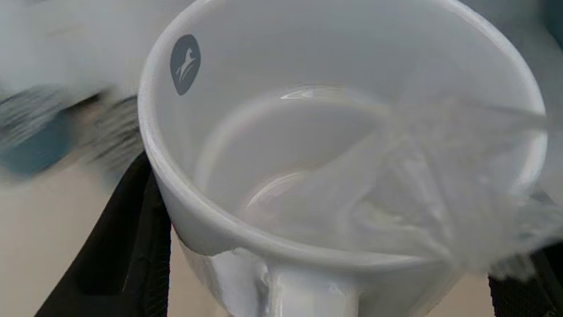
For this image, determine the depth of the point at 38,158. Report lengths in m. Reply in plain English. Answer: The point at 38,158 is at a depth of 0.584 m.
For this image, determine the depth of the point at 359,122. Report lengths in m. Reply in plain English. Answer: The point at 359,122 is at a depth of 0.139 m.
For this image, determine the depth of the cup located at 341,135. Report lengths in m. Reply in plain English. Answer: The cup located at 341,135 is at a depth of 0.140 m.
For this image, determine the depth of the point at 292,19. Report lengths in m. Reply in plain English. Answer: The point at 292,19 is at a depth of 0.125 m.
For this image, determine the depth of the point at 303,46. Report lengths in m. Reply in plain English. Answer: The point at 303,46 is at a depth of 0.131 m.
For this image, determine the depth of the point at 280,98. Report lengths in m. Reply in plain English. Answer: The point at 280,98 is at a depth of 0.139 m.
